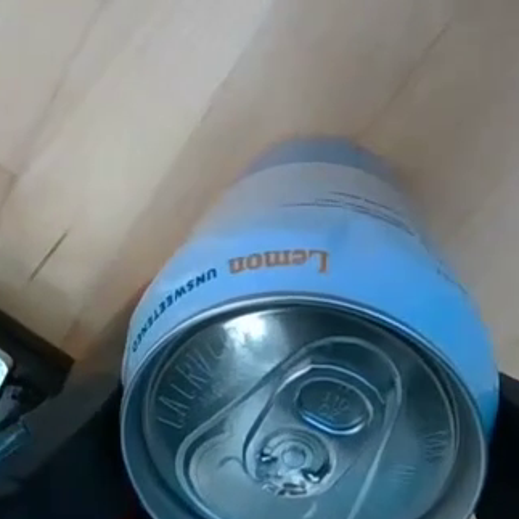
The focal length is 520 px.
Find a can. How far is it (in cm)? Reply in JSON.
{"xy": [307, 415], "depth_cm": 8.0}
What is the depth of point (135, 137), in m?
0.19
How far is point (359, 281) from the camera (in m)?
0.07
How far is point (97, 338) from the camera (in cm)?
22.9
